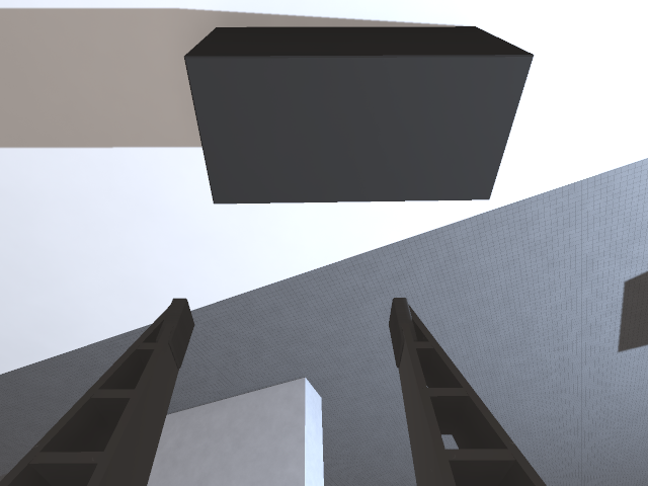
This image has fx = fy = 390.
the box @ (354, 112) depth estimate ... 8in
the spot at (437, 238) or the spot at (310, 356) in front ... the spot at (437, 238)
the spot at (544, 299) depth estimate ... 54in
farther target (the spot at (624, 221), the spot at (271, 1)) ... the spot at (624, 221)
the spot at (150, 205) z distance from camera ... 14in
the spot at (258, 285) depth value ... 16in
